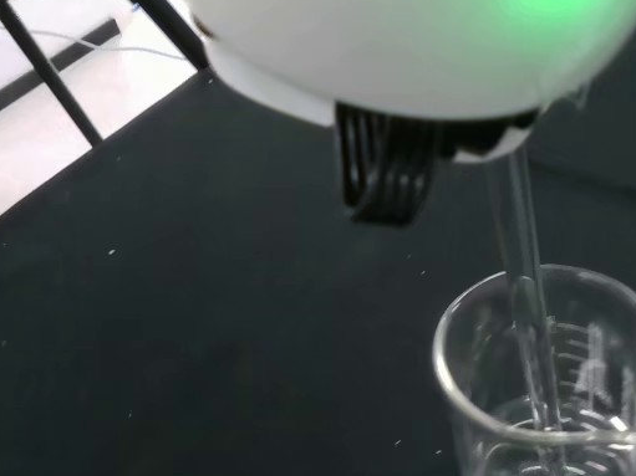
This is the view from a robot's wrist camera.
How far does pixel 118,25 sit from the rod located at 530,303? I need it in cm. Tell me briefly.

232.0 centimeters

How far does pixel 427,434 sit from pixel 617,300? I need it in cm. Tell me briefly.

11.9 centimeters

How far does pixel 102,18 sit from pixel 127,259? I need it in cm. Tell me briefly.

206.2 centimeters

